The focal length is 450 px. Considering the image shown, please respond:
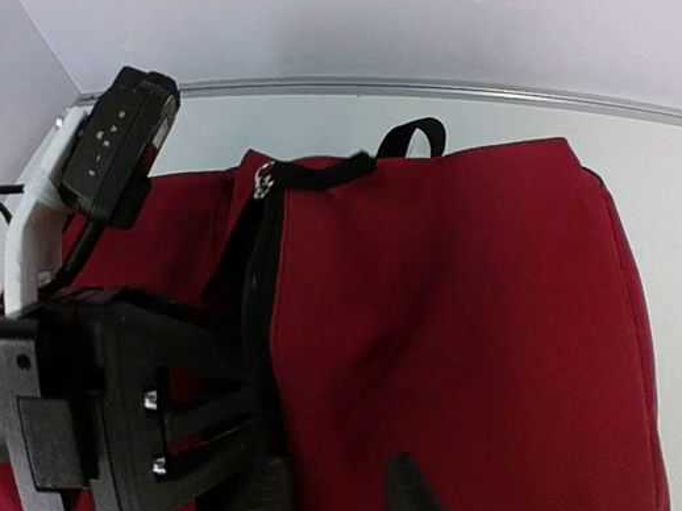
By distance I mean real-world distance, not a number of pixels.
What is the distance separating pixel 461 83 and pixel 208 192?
34.3 cm

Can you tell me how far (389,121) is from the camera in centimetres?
43.3

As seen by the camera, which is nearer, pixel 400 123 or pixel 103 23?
pixel 400 123

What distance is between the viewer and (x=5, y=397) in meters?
0.092

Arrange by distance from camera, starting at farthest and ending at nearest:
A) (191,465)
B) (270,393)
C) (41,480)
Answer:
1. (270,393)
2. (191,465)
3. (41,480)

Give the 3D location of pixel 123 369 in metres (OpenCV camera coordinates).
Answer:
(-0.059, 0.031, 0.110)

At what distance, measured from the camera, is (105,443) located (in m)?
0.106

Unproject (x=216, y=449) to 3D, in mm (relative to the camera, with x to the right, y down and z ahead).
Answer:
(-40, 62, 132)

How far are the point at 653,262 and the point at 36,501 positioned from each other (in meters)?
0.402

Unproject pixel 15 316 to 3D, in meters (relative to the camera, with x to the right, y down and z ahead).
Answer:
(-0.098, 0.019, 0.112)

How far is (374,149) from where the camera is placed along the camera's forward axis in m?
0.417

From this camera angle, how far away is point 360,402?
0.159 metres

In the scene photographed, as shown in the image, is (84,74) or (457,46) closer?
(457,46)

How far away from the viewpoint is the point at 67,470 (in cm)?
9.7

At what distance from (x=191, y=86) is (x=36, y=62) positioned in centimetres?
27.1

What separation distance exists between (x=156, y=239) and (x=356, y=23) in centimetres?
33.3

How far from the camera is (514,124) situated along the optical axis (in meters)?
0.404

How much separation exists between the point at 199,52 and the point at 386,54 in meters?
0.239

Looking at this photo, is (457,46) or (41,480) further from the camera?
(457,46)

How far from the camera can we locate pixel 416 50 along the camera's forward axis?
1.468 ft

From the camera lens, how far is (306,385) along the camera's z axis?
0.151 m

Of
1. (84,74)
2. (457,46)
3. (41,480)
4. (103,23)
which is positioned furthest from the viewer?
(84,74)

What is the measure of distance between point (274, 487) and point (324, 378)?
75mm
